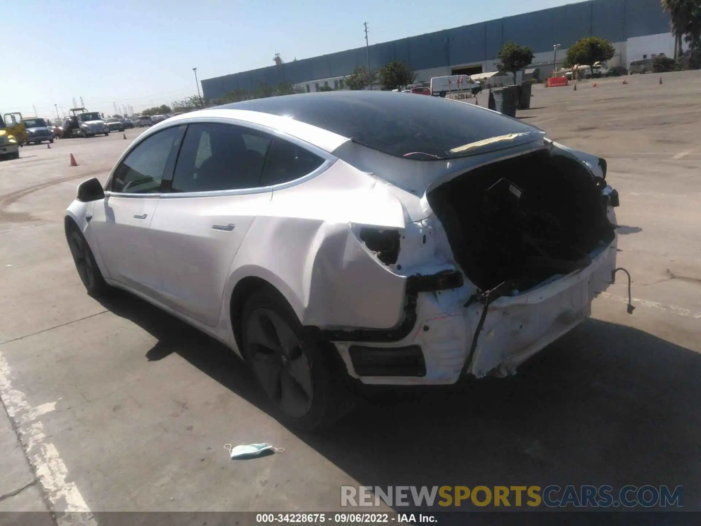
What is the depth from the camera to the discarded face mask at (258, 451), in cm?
307.4
